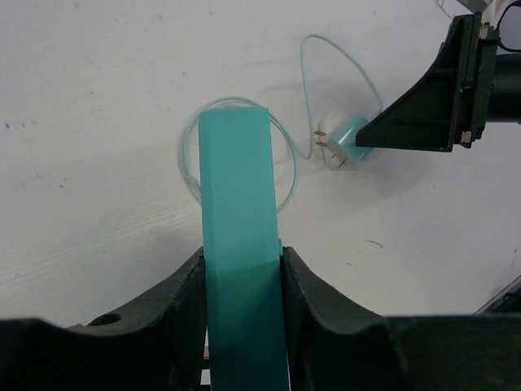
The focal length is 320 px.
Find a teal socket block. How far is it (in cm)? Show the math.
Position in the image: (241, 244)
Edge pixels: (204, 252), (279, 247)
Span in pixels = √((279 − 204)² + (252 − 247)²) = 75 px
Physical span ≈ 3.0 cm
Distance = focal length × physical span / span in pixels = 320 × 3.0 / 75 = 12.8 cm
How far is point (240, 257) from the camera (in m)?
0.12
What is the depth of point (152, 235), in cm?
27.3
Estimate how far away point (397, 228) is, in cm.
38.1
